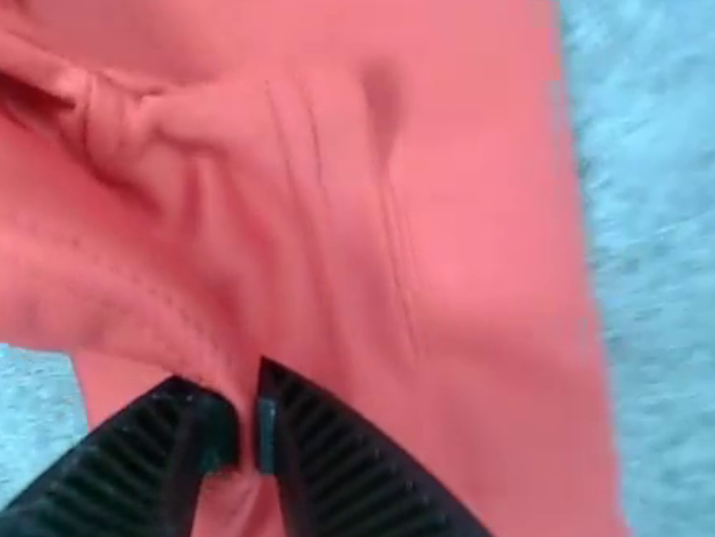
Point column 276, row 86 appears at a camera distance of 14.2 cm.
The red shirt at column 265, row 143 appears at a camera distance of 14.5 cm.
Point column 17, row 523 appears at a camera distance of 8.7 cm.
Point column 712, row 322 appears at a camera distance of 17.8 cm.
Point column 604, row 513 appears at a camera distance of 18.9 cm.
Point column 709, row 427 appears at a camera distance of 19.1 cm.
